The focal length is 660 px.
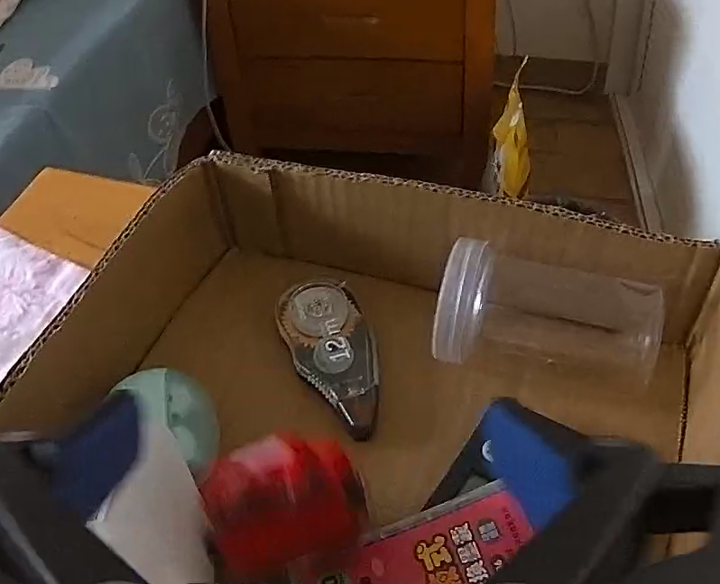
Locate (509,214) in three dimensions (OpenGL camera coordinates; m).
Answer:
(0.062, 0.032, -0.274)

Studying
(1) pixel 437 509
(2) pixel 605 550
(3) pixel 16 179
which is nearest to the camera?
(2) pixel 605 550

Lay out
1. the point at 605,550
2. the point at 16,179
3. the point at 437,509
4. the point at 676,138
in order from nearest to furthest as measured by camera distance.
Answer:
the point at 605,550
the point at 437,509
the point at 16,179
the point at 676,138

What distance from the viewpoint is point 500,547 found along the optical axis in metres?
0.204

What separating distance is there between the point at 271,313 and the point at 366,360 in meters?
0.061

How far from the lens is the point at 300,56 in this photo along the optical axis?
1056mm

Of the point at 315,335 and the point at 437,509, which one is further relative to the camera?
the point at 315,335

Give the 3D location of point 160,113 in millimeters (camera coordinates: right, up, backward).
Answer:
(-300, 269, -956)

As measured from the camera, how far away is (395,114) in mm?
1120

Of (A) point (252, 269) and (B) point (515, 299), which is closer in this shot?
(B) point (515, 299)

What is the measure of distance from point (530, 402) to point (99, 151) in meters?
0.711

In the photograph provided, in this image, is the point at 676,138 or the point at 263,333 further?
the point at 676,138

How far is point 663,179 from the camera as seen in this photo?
1130 millimetres

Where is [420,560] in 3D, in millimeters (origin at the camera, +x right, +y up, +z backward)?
(21, -89, -210)

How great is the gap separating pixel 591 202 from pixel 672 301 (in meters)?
1.005

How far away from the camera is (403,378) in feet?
0.956

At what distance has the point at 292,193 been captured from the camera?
31.1cm

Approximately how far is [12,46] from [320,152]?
60.9 centimetres

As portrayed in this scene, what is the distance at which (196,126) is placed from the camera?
1100 mm

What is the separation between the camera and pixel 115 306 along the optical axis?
27.9cm

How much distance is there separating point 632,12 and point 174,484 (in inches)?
54.28

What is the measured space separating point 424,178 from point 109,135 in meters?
0.594

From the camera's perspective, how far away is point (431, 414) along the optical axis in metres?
0.278
